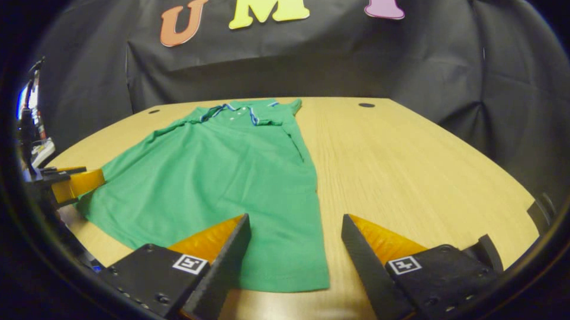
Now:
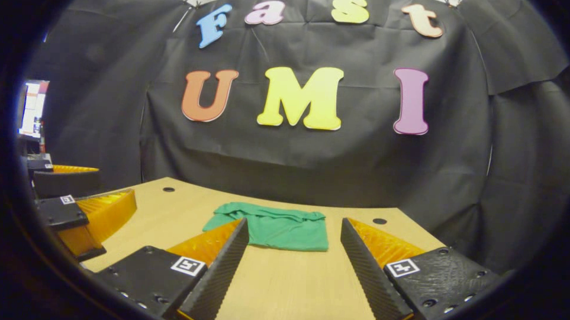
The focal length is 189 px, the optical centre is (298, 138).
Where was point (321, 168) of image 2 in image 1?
[297, 56]
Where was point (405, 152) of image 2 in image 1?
[383, 34]
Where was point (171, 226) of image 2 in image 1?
[149, 129]
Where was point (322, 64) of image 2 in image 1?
out of view
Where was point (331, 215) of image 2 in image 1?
[314, 101]
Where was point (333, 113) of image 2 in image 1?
[301, 5]
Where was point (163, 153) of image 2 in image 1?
[150, 86]
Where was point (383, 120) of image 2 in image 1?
[353, 6]
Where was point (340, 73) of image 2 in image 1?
out of view
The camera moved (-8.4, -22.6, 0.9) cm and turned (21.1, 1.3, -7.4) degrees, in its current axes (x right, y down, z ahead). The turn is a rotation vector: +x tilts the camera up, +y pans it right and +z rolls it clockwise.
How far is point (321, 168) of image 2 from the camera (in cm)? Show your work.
Match in image 1: (297, 56)
Lens distortion: too large to triangulate
Estimated depth ≈ 74.0 cm
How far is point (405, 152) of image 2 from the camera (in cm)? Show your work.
Match in image 1: (383, 34)
Lens distortion: too large to triangulate
Estimated depth ≈ 67.9 cm
